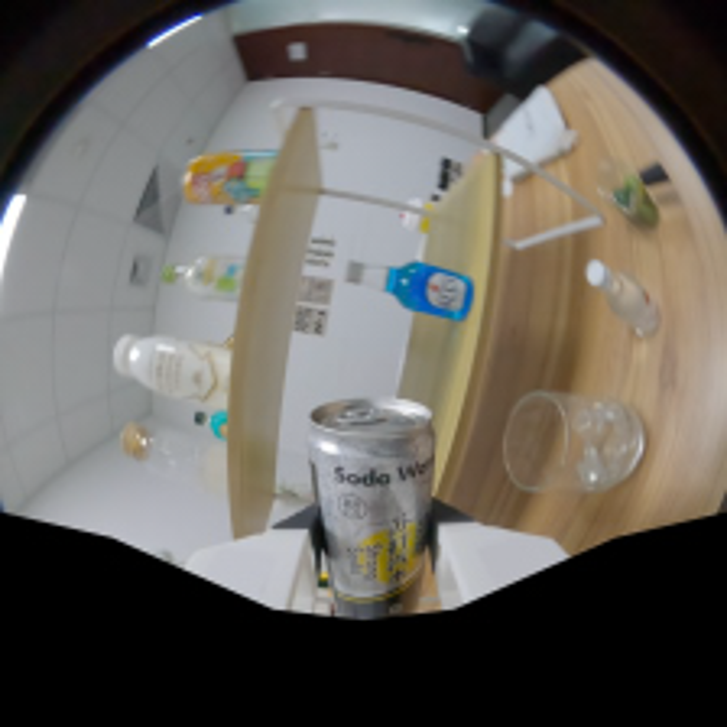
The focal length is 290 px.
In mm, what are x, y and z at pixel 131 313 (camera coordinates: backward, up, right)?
(-1520, 385, -1702)

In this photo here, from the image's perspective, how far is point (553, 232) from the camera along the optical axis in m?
0.289

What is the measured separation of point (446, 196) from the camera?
30.0cm

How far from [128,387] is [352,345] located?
5.897 feet

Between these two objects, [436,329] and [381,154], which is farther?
[381,154]

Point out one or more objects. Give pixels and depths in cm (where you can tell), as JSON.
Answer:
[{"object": "white label", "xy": [433, 290], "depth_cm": 20.2}, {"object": "wooden counter", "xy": [559, 309], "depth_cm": 28.5}, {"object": "clear jar", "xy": [170, 449]}, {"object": "silver soda water can", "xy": [371, 501]}, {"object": "clear drinking glass", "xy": [572, 443]}, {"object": "small clear bottle", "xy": [624, 300]}]

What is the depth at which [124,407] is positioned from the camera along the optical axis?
1559mm

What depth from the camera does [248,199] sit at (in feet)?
0.636

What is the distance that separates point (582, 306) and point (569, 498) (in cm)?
21.1

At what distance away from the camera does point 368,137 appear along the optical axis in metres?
1.767

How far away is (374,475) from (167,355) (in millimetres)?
206

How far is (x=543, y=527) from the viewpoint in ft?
0.768

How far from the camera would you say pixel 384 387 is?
6.884 ft

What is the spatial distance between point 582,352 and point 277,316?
0.324 metres

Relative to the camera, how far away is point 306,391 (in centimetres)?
205.3

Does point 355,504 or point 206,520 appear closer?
point 355,504

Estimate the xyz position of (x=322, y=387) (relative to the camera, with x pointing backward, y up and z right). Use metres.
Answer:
(-2.059, -0.163, -0.298)

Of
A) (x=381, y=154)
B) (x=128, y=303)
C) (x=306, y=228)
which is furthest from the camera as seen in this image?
(x=381, y=154)
